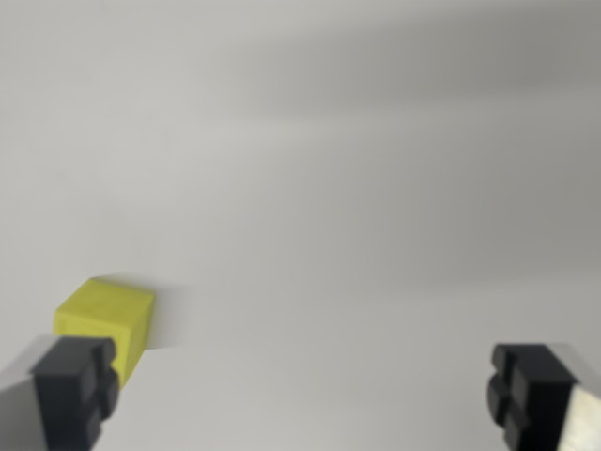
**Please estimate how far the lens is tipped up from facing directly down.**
roughly 17°

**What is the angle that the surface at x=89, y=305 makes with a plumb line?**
roughly 2°

